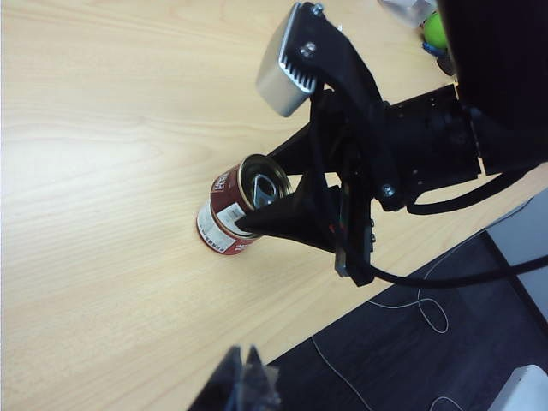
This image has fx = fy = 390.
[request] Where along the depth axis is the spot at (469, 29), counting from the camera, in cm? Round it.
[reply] 18cm
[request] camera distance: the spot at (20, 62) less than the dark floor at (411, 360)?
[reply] Yes
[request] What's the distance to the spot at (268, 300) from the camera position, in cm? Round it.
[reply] 34cm
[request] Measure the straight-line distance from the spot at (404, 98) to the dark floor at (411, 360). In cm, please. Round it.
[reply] 100cm
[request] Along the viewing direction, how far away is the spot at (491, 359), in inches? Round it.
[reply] 63in
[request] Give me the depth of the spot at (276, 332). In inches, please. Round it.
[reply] 13in
